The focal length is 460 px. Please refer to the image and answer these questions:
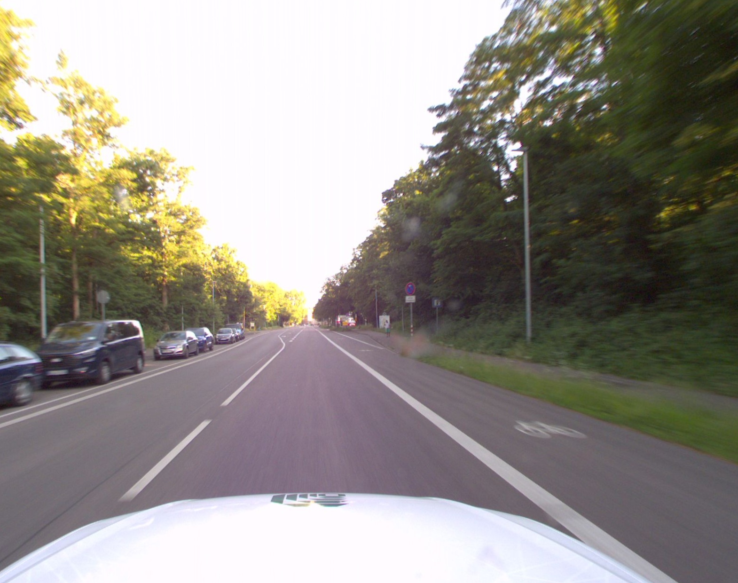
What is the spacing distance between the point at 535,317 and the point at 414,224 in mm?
16176

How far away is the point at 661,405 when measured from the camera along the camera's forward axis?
7231 millimetres

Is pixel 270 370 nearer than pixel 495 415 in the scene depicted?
No

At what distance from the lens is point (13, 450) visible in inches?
211

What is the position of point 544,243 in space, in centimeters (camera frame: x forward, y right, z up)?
(2254, 778, 211)

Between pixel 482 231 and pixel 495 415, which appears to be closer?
pixel 495 415

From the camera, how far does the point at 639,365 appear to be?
13.3m

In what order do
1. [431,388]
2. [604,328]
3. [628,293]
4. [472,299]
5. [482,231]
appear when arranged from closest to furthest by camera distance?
[431,388], [604,328], [628,293], [482,231], [472,299]

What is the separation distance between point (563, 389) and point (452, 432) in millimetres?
3597

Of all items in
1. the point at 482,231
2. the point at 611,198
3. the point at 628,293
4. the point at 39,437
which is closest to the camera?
the point at 39,437

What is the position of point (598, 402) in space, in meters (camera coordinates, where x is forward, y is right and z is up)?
(8.51, 3.89, -1.93)

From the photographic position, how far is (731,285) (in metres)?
15.3

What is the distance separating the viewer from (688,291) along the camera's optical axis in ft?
52.5

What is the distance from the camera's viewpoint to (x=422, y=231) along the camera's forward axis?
34.3 m

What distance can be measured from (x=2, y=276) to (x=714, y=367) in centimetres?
2798

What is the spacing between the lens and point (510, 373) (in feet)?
37.8

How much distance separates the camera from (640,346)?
14188 millimetres

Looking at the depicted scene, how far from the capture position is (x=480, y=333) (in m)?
24.7

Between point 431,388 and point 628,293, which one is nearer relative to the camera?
point 431,388

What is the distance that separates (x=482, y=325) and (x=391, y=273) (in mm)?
12447

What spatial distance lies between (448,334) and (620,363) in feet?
50.1

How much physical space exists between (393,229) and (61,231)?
23.2 meters

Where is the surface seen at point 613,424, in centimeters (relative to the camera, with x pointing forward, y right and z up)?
(743, 361, -202)
